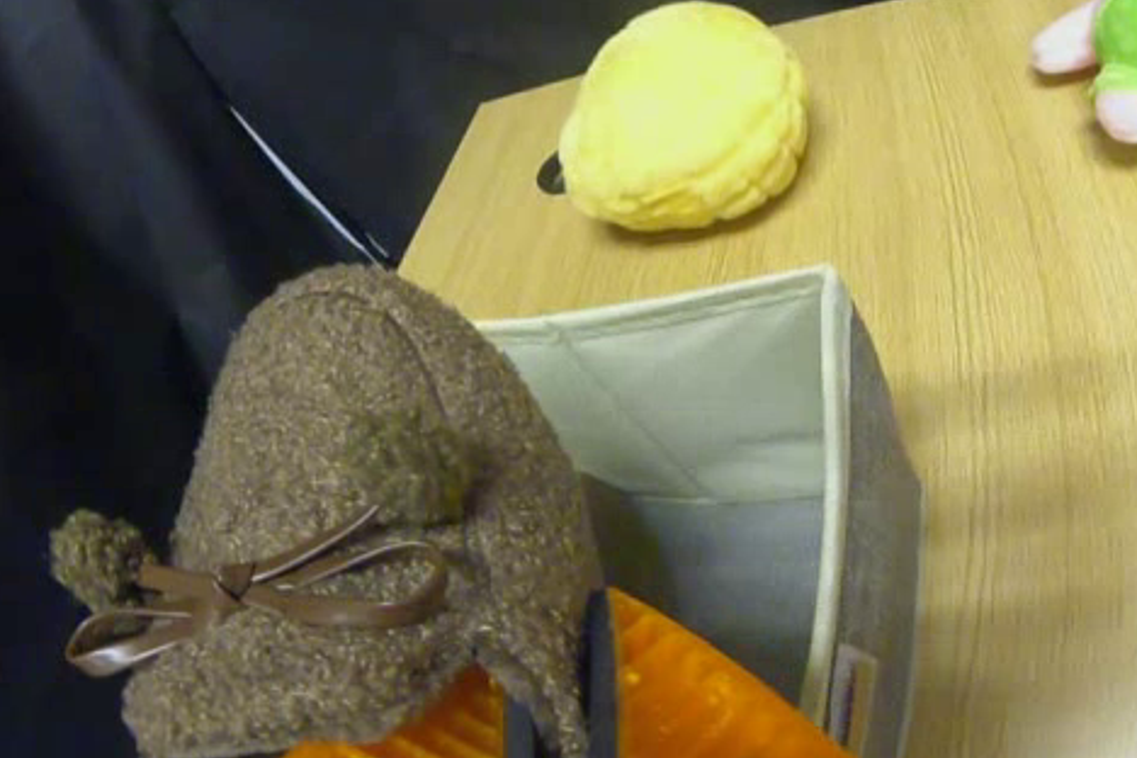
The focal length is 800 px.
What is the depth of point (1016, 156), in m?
0.420
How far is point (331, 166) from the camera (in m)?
0.977
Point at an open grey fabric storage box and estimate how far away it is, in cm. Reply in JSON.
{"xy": [771, 455], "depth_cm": 29.1}
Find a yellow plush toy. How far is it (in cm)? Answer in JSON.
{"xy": [683, 115], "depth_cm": 44.5}
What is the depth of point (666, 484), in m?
0.329
